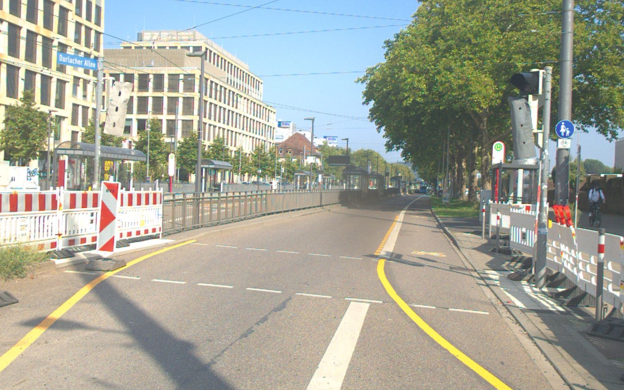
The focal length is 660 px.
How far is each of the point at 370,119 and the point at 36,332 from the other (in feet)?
148

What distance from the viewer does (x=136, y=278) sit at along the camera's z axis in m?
10.3

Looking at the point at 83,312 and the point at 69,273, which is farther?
the point at 69,273

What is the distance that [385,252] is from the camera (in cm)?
1694

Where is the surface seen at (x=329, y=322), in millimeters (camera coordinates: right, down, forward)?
(205, 1448, 7939)

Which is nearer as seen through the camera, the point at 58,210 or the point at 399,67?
the point at 58,210

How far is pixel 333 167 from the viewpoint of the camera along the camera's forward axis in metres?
52.4

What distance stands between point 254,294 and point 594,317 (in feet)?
14.9

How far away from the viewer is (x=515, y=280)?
1222cm

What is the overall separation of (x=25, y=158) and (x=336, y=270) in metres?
47.0

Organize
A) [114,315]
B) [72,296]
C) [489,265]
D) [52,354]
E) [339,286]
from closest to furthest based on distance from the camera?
[52,354] < [114,315] < [72,296] < [339,286] < [489,265]

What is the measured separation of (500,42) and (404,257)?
1170 inches

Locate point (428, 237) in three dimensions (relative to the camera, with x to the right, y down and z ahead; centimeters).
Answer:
(419, 144, 2399)

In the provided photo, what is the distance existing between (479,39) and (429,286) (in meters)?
29.5

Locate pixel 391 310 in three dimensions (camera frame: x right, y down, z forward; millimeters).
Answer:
(1054, 1449, 8792)

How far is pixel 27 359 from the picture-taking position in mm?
5700

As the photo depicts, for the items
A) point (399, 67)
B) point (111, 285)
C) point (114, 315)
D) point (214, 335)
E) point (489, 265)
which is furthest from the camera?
point (399, 67)

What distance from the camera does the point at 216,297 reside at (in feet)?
29.1

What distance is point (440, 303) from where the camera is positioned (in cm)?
964

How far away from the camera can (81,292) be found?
893 cm

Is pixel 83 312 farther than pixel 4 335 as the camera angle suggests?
Yes

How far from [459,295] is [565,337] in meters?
2.86

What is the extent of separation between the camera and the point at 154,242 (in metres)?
15.3
